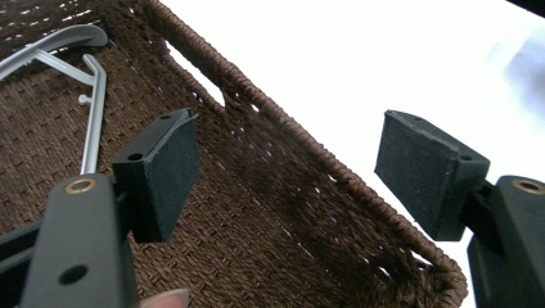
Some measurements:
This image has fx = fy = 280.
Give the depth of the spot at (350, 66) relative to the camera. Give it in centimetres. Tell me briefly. 34.4 cm from the camera.
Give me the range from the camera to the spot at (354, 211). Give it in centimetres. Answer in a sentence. Its depth is about 13.5 cm.
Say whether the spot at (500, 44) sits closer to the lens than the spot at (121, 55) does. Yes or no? no
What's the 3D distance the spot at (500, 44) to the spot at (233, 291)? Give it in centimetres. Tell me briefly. Roughly 49.1 cm in a straight line.
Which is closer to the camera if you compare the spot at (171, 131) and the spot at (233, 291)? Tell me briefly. Closer: the spot at (171, 131)
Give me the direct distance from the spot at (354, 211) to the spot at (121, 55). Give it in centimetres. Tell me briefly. Close to 30.0 cm.
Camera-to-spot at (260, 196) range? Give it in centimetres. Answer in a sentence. That's 23.5 cm.
